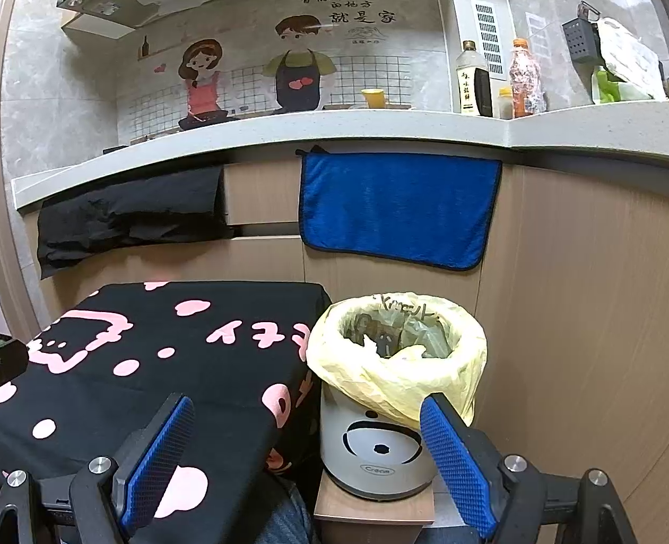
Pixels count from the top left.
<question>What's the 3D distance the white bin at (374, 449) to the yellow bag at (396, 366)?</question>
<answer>14.5 centimeters</answer>
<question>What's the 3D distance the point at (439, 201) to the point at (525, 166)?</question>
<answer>18.1 centimeters</answer>
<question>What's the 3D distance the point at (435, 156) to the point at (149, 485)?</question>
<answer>61.5 centimeters</answer>
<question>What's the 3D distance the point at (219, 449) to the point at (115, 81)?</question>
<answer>157.6 centimeters</answer>
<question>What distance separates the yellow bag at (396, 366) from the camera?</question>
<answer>37.6 centimeters</answer>
